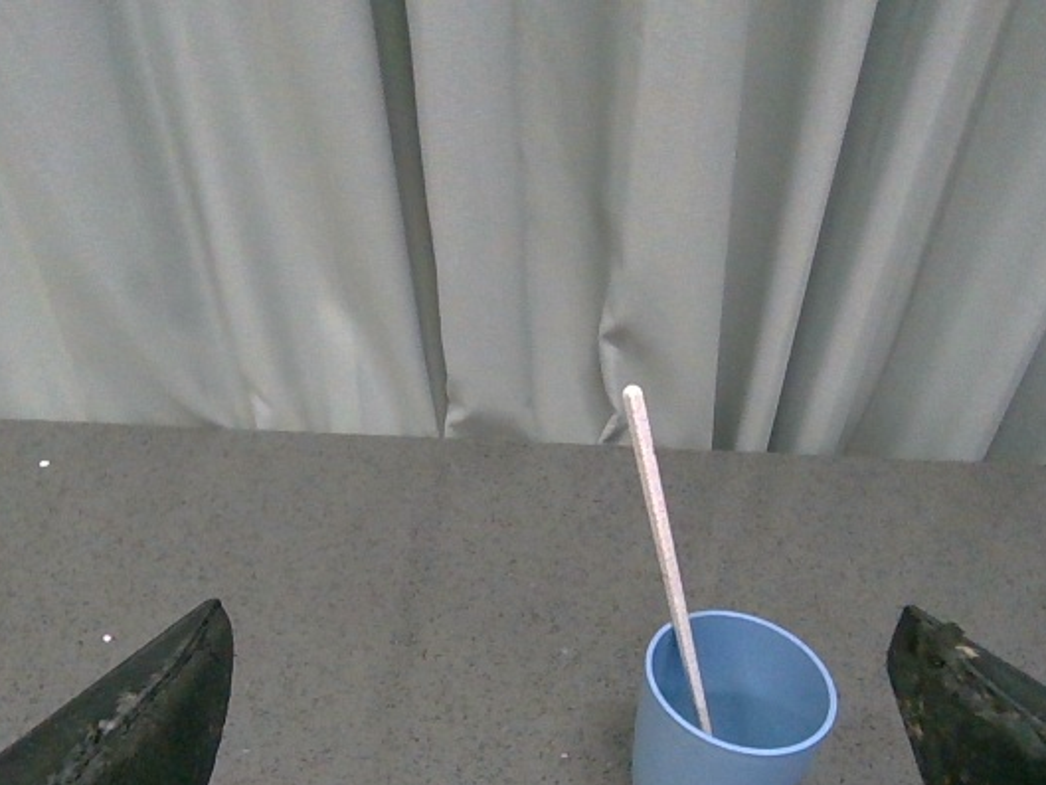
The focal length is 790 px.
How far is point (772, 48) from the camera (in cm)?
53.1
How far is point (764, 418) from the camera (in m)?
0.681
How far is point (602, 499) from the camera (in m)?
0.633
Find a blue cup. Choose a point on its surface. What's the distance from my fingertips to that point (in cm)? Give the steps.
Where the fingertips would meet: at (563, 629), depth ≈ 10.2 cm
Blue cup: at (718, 780), depth ≈ 31.9 cm
Forward = object depth − fingertip depth = 31.9 − 10.2 = 21.7 cm
Right of the fingertips ≈ 8.5 cm
Down from the fingertips ≈ 10.1 cm
Straight-line distance = √(forward² + right² + down²) = √(21.7² + 8.5² + 10.1²) = 25.4 cm
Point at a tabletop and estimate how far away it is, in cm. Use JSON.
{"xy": [345, 554], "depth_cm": 55.5}
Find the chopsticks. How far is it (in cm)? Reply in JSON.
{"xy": [663, 546], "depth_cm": 31.5}
